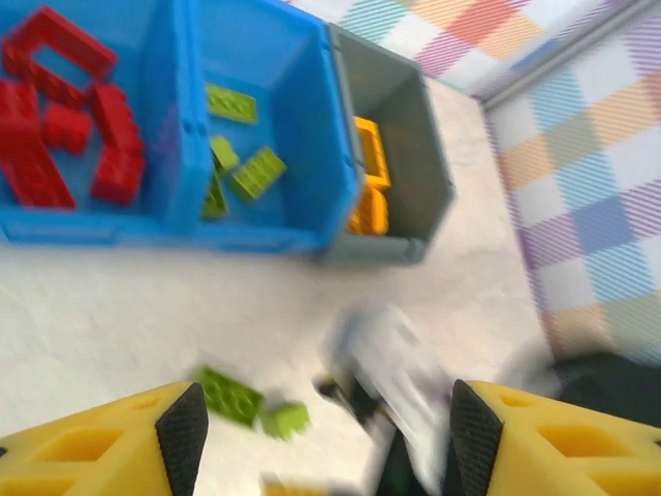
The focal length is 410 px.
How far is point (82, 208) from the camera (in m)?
0.337
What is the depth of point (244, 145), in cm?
45.7
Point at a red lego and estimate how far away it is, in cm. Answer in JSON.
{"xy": [65, 126], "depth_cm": 32.1}
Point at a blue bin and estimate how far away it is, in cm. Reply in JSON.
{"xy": [262, 49], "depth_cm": 44.2}
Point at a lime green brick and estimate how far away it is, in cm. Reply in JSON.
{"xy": [228, 103], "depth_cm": 44.7}
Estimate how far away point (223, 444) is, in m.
0.348
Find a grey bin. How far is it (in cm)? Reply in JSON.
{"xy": [384, 90], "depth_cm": 54.3}
